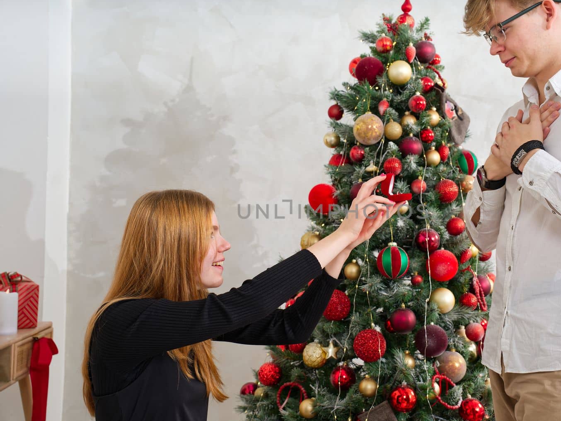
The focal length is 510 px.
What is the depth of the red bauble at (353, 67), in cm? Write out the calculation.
Edge pixels: (358, 56), (352, 76)
Real span ≈ 8.6 cm
Apparent span = √((358 - 352)² + (76 - 56)²) = 21 px
Depth = focal length × real span / apparent span = 510 × 8.6 / 21 = 208.9 cm
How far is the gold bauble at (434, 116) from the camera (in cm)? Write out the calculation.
Edge pixels: (431, 107), (436, 125)
Real span ≈ 7.0 cm
Apparent span = √((436 - 431)² + (125 - 107)²) = 19 px
Depth = focal length × real span / apparent span = 510 × 7.0 / 19 = 187.9 cm
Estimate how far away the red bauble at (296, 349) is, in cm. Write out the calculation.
Edge pixels: (287, 346), (306, 344)
Real span ≈ 7.3 cm
Apparent span = √((306 - 287)² + (346 - 344)²) = 19 px
Depth = focal length × real span / apparent span = 510 × 7.3 / 19 = 195.9 cm
